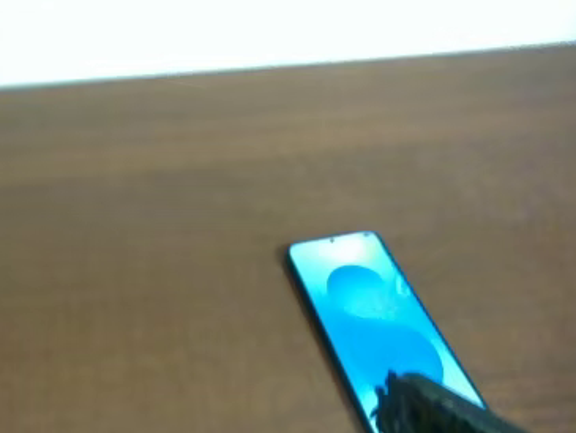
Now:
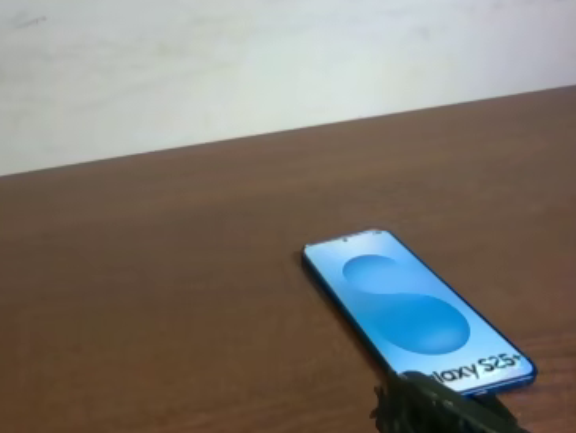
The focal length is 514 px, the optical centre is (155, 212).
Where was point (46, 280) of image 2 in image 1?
[11, 257]
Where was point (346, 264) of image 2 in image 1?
[331, 275]
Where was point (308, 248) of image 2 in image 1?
[294, 248]
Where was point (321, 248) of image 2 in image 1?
[307, 250]
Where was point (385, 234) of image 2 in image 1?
[373, 238]
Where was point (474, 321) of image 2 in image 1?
[446, 360]
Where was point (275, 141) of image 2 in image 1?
[263, 78]
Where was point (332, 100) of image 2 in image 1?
[331, 36]
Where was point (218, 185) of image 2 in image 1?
[200, 138]
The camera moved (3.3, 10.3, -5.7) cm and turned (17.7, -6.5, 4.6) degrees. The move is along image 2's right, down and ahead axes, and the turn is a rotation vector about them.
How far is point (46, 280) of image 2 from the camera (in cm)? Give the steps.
Same point in image 1: (11, 257)
Lens distortion: small
Corrected for the turn = (11, 257) rotated by (-17.7, 6.5, -4.6) degrees = (74, 434)
Disparity in y = 434 - 280 = 154 px
Pixels from centre = 434 - 212 = 222 px
Depth = (focal length * move down - pixels from centre * move ahead) / disparity = (514 * 10.3 - 222 * (-5.7)) / 154 = (5294.2 - (-1265.4)) / 154 = 6559.6 / 154 = 42.6 cm
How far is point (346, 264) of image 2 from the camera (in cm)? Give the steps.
Same point in image 1: (331, 275)
Lens distortion: small
Corrected for the turn = (331, 275) rotated by (-17.7, 6.5, -4.6) degrees = (431, 436)
Disparity in y = 436 - 264 = 172 px
Pixels from centre = 436 - 212 = 224 px
Depth = (focal length * move down - pixels from centre * move ahead) / disparity = (514 * 10.3 - 224 * (-5.7)) / 172 = (5294.2 - (-1276.8)) / 172 = 6571 / 172 = 38.2 cm
